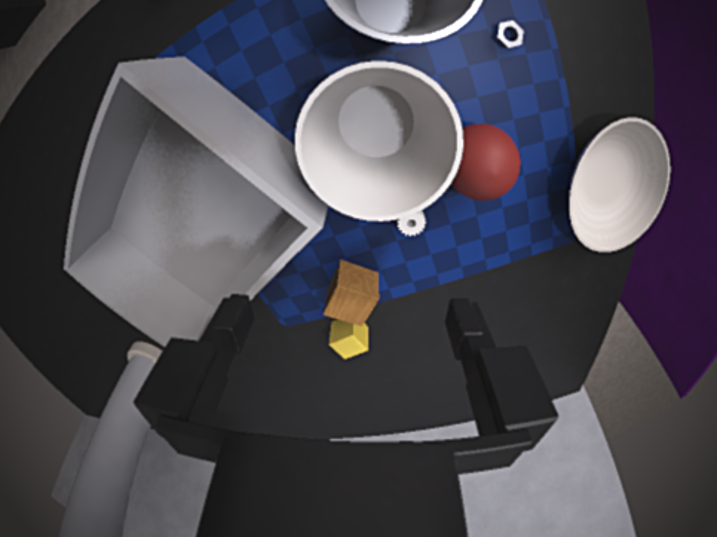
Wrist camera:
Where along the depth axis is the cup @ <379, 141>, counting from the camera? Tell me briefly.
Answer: Looks like 22.3 cm.
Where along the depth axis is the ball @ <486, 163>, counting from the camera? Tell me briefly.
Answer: Looks like 17.9 cm.
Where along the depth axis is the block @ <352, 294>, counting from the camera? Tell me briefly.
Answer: Looks like 26.8 cm.
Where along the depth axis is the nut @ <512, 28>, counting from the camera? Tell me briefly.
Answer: Looks like 16.0 cm.
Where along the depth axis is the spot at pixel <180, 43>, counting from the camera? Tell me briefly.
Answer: Looks like 17.4 cm.
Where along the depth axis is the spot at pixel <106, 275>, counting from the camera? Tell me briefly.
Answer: Looks like 24.4 cm.
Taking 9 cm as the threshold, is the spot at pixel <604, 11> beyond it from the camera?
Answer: Yep
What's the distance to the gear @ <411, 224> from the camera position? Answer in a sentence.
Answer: The camera is 25.0 cm from the gear @ <411, 224>.
